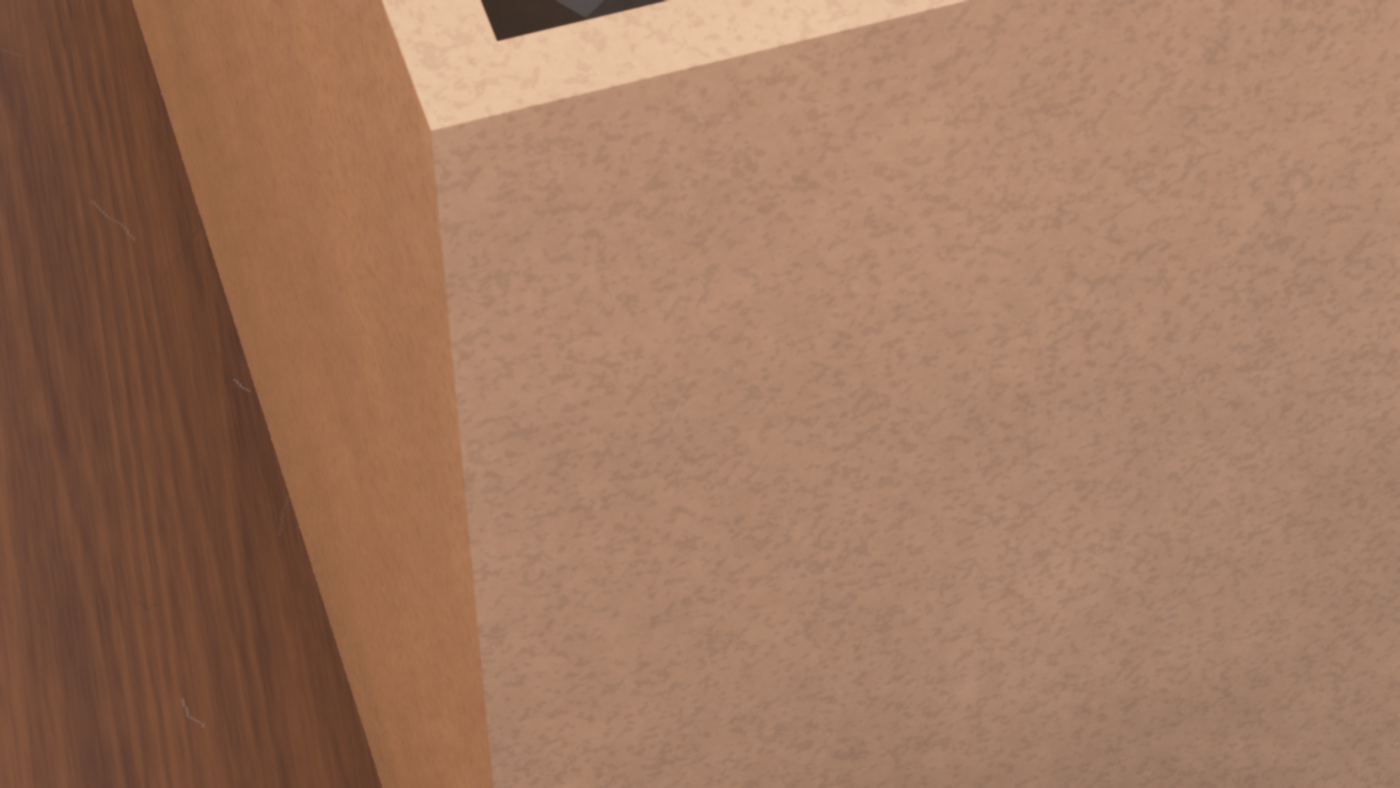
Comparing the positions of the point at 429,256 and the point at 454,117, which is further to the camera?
the point at 429,256

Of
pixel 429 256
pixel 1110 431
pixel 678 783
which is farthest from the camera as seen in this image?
pixel 678 783

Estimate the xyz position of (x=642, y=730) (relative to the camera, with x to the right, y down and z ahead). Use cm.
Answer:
(-0.6, 3.4, 37.0)

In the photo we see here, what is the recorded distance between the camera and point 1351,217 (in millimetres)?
340

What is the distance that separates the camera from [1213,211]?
0.332 m

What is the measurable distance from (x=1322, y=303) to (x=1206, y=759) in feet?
0.266

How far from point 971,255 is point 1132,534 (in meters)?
0.056

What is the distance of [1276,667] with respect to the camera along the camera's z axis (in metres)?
0.402

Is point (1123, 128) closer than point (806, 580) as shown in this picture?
Yes

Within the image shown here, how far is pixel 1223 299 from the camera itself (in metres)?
0.344

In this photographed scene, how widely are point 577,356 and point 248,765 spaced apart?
20.8 cm

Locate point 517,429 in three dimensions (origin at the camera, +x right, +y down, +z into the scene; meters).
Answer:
(-0.016, 0.003, 0.324)

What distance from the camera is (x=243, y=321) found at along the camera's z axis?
54.3 cm

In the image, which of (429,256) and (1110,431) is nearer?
(429,256)

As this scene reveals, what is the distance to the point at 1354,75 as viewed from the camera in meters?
0.323

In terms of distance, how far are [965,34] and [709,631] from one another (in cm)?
8.1

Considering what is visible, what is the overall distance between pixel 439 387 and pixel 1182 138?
0.070m

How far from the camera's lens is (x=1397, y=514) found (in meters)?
0.385

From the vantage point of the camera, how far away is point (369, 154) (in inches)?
13.19

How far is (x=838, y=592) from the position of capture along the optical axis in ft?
1.187

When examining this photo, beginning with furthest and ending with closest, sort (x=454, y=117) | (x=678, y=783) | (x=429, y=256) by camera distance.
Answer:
1. (x=678, y=783)
2. (x=429, y=256)
3. (x=454, y=117)

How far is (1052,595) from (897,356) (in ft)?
0.167

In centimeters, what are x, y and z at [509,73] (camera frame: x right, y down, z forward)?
(-1.5, -2.6, 29.4)
